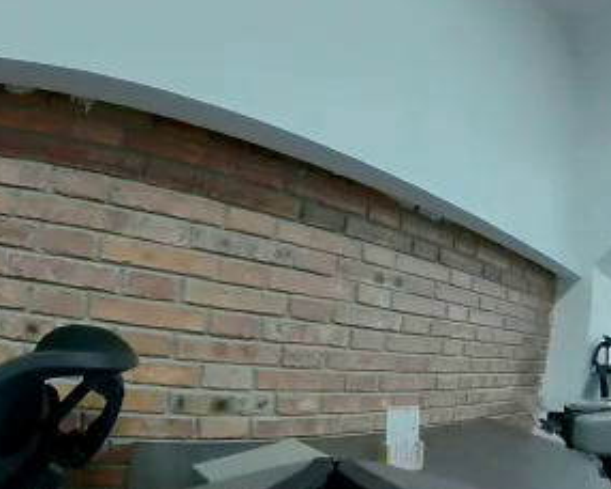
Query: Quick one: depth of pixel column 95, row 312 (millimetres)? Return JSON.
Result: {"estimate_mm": 563}
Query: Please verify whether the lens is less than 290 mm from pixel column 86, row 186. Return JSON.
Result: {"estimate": false}
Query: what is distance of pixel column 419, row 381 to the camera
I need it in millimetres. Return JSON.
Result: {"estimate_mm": 880}
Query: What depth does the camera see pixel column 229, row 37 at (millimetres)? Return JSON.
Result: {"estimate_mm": 612}
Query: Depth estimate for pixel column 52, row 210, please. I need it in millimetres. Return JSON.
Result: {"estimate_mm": 555}
